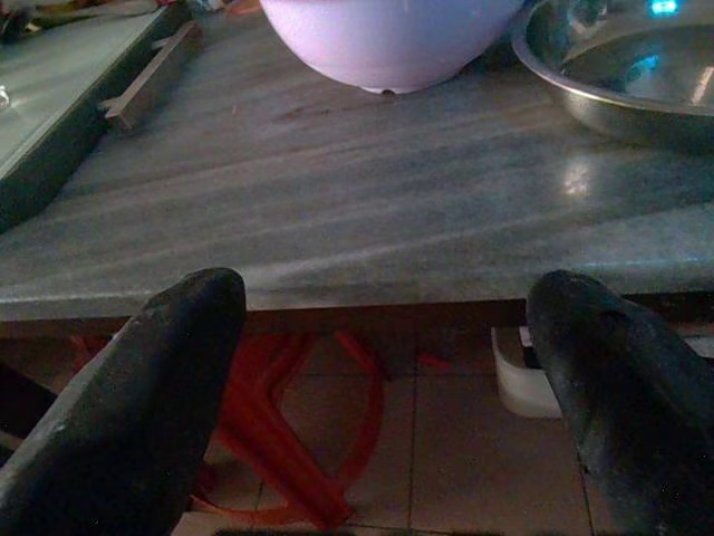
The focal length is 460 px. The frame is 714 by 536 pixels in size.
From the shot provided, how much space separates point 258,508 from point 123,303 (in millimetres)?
757

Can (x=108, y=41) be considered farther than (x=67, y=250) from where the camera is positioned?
Yes

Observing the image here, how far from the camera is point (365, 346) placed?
34.77 inches

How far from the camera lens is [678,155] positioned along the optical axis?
161mm

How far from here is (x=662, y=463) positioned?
6.1 cm

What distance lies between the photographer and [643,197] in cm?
15.2

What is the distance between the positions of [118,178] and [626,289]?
0.247 m

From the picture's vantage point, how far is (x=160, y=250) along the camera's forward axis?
19.4cm

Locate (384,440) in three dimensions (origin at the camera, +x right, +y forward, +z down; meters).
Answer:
(0.044, 0.855, 0.322)

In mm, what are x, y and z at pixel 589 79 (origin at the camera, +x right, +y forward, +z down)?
(101, 200, -84)

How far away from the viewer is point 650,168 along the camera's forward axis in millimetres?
160

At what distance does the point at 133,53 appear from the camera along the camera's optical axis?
32.5cm

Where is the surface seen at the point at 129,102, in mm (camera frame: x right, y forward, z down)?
(-139, 271, -101)

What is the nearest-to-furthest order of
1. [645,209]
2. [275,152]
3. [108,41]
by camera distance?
[645,209] → [275,152] → [108,41]

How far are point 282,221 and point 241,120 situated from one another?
10.3 centimetres

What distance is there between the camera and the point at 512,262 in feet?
0.485

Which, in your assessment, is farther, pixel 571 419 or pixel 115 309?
pixel 115 309

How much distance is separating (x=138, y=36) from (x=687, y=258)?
384mm

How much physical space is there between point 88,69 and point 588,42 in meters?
0.323

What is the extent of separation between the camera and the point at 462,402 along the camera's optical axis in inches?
33.99

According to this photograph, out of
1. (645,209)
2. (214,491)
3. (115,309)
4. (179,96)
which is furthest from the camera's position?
(214,491)

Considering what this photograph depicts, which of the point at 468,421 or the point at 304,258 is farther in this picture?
the point at 468,421
